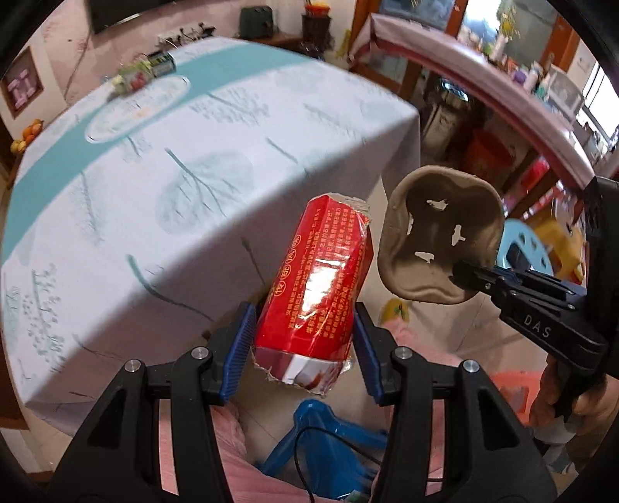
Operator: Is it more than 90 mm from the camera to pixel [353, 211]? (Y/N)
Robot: Y
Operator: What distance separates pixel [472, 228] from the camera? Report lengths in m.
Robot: ~0.160 m
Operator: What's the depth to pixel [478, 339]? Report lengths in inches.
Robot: ~32.9 in
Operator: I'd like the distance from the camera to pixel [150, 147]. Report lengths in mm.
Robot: ~222 mm
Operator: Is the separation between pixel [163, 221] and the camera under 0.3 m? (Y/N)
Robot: Y
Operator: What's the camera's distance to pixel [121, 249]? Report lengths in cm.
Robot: ~16.4 cm
